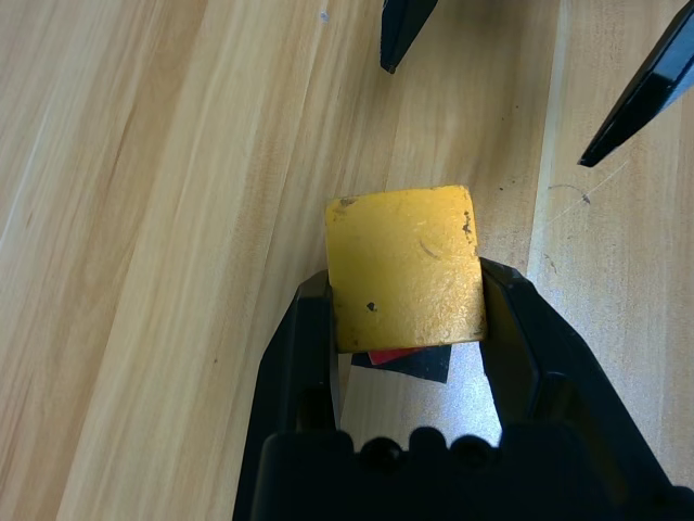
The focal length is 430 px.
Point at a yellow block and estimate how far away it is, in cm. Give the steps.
Location: (403, 261)
Endpoints: (396, 191), (412, 346)
Apparent size = sqrt((412 - 396)^2 + (346 - 191)^2) = 156 px
True size: about 4.1 cm
Depth = focal length * true size / apparent size = 430 * 4.1 / 156 = 11.3 cm
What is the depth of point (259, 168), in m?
0.245
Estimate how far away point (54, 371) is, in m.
0.235
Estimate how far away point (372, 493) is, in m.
0.055
